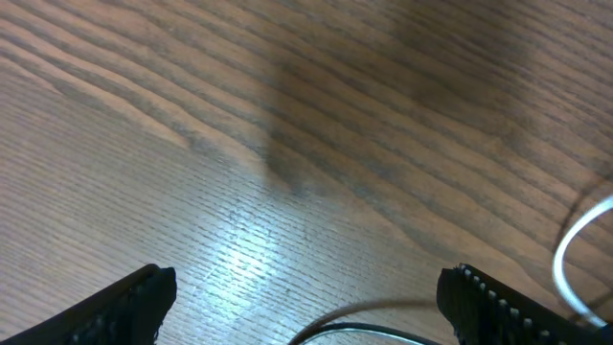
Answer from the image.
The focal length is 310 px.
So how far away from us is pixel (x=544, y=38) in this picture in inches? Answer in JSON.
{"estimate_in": 6.0}

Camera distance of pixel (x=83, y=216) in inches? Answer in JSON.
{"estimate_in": 6.9}

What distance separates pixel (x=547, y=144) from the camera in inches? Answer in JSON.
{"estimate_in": 6.3}

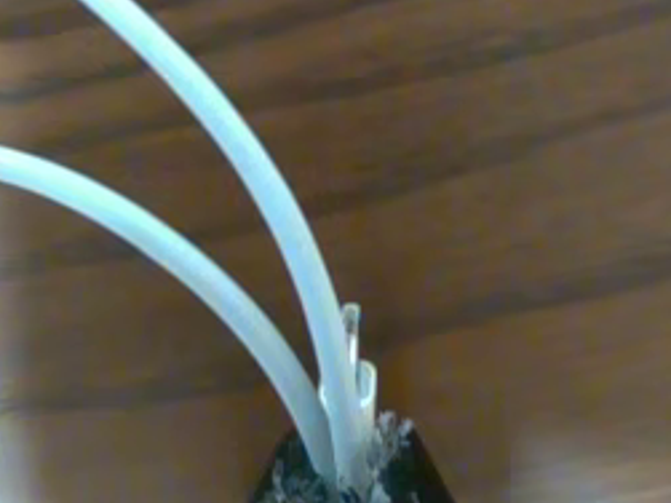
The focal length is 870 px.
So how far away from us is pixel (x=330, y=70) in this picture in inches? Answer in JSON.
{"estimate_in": 3.6}

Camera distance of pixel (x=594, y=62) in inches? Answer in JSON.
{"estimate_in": 3.6}

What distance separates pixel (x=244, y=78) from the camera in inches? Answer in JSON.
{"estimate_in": 3.6}

